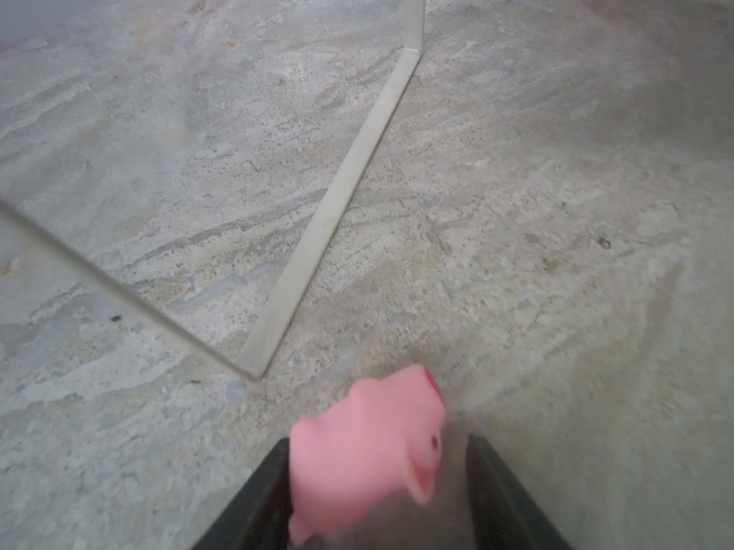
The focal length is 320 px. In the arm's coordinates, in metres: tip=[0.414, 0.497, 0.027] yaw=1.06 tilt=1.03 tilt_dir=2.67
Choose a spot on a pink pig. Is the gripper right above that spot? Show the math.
Pink pig: pixel (369, 442)
Going straight down, the gripper lands at: (377, 454)
Gap right in the image: about 0.000 m
Gap up in the image: about 0.001 m
Image right, in the arm's axes = (cos(yaw), sin(yaw)) = (cos(1.06), sin(1.06)) = (0.489, 0.872)
Image up, in the arm's axes = (-sin(yaw), cos(yaw)) = (-0.872, 0.489)
Move = gap right * image right + gap up * image up = 0.000 * (0.489, 0.872) + 0.001 * (-0.872, 0.489) = (-0.001, 0.000) m
Goal = tip + move = (0.414, 0.497) + (-0.001, 0.000) = (0.413, 0.497) m
Distance to move = sqrt((-0.001)^2 + 0.000^2) = 0.001 m
Lined up (within 0.02 m)? 0.001 < 0.02, so yes
